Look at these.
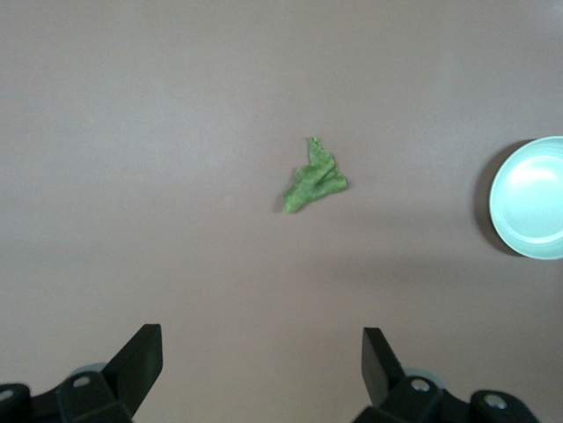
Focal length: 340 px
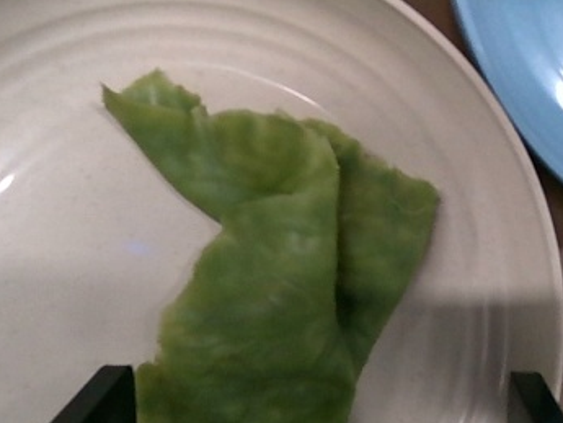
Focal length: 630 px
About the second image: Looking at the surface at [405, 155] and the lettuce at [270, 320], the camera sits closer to the lettuce at [270, 320].
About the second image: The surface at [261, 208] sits 6 inches from the camera.
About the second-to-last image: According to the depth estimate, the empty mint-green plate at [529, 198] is 22 inches from the camera.
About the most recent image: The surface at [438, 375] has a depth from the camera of 7 inches.
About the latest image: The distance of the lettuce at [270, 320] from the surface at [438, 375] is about 2 inches.
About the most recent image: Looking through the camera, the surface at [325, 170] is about 6 inches away.
